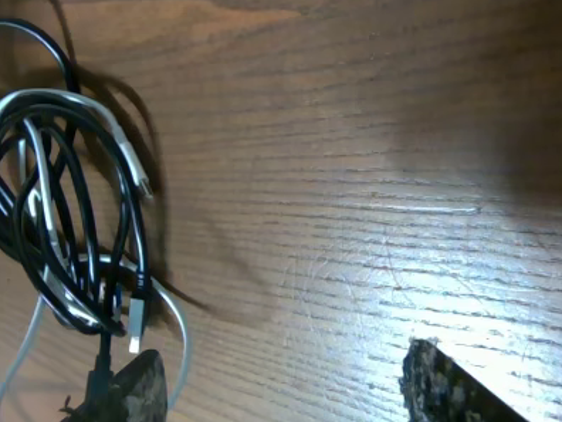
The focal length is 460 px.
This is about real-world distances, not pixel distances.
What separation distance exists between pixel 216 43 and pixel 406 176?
0.078 meters

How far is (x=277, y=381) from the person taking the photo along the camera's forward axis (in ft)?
0.588

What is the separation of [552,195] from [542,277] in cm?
2.2

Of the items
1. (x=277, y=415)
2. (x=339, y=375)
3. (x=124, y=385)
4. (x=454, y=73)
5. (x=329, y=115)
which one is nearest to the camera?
(x=124, y=385)

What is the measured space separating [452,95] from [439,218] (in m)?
0.033

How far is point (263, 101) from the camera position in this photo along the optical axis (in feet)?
0.499

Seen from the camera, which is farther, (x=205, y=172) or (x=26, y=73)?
(x=26, y=73)

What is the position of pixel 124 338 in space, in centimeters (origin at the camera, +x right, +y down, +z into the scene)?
(-8.0, 6.5, 23.0)

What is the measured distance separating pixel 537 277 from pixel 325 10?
0.093m

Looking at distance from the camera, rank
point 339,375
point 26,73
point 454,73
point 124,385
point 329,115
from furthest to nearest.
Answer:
point 26,73, point 339,375, point 329,115, point 454,73, point 124,385

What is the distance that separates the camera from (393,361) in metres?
0.149

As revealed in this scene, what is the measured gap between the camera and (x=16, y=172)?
0.246 m

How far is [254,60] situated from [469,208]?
0.263ft

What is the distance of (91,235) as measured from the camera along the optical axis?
19.7cm

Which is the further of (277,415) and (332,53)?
(277,415)

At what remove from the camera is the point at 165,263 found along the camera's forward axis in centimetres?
19.8

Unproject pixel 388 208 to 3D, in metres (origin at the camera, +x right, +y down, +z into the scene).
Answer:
(0.032, -0.001, 0.137)

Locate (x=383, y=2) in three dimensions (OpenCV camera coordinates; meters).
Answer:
(0.027, -0.055, 0.124)

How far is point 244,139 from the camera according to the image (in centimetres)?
16.0

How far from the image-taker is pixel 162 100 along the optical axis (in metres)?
0.176

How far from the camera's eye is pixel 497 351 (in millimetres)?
130

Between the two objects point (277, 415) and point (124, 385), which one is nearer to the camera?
point (124, 385)

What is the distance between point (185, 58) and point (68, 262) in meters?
0.106
